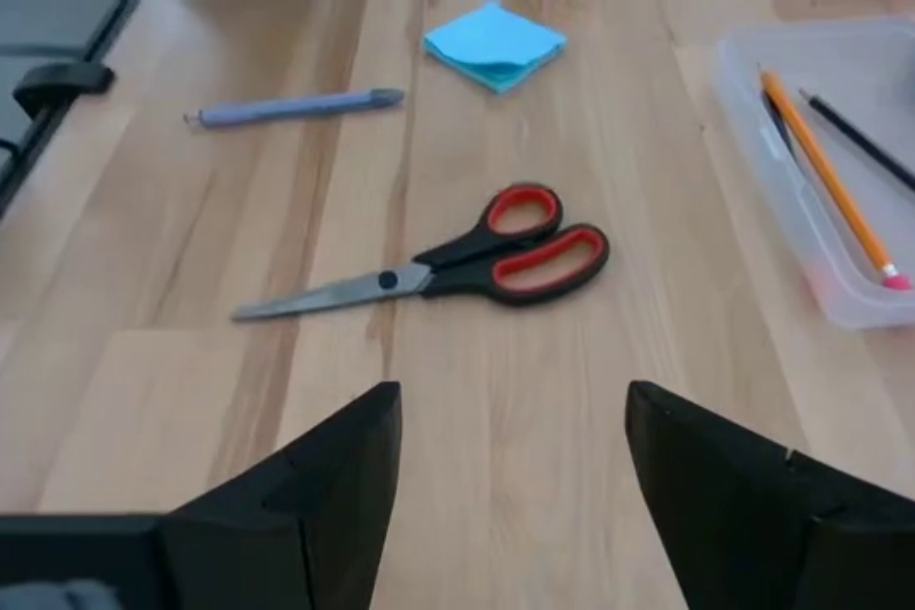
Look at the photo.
Which side of the dark pencil near (820, 107) is the midpoint between the scissors near (466, 268) and the dark pencil near (820, 107), right or left?
left
After releasing the orange pencil near (820, 161), which way in the camera image should the wrist move to get to the scissors near (466, 268), left or right?
left
Should a person facing the camera turn left to look at the orange pencil near (820, 161)?
yes
